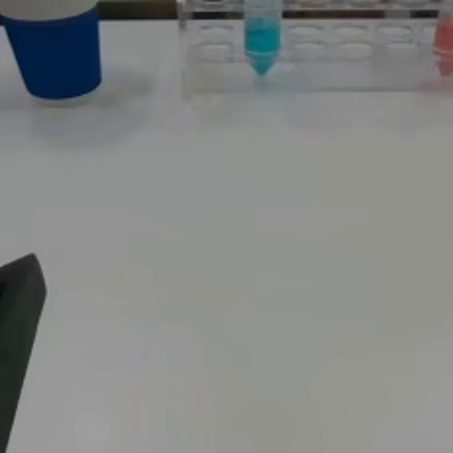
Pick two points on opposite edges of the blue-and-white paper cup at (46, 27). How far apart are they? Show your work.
Actual size ≈ 6.2 cm
Edges: (6, 29), (96, 25)
Size in the image = √((96 − 6)² + (29 − 25)²) = 90 px
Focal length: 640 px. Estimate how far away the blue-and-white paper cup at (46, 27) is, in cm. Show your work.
Distance = focal length × actual size ÷ size in the image = 640 × 6.2 ÷ 90 = 44.1 cm
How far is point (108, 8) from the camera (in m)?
1.971
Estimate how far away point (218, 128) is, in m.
0.459
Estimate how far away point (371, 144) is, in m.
0.443
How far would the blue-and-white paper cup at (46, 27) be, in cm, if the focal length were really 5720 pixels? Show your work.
Distance = focal length × actual size ÷ size in the image = 5720 × 6.2 ÷ 90 = 394.0 cm
